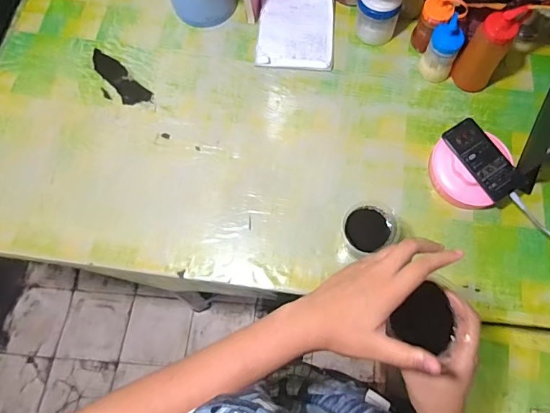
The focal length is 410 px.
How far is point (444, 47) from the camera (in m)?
0.781
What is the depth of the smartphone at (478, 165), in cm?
72.8
